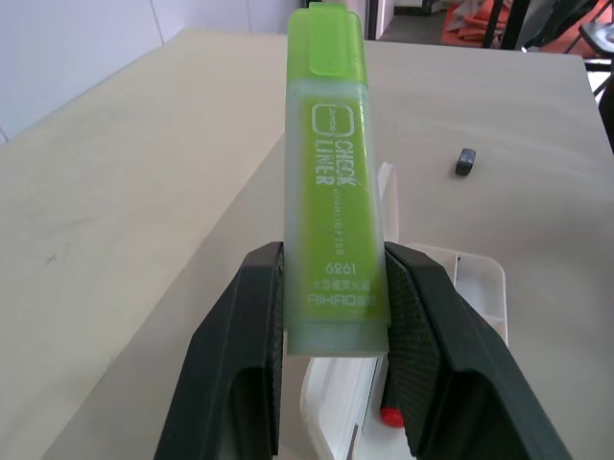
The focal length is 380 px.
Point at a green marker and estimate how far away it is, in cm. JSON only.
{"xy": [336, 289], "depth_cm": 8.4}
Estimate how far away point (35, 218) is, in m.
0.43
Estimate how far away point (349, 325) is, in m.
0.08
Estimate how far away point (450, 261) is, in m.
0.31
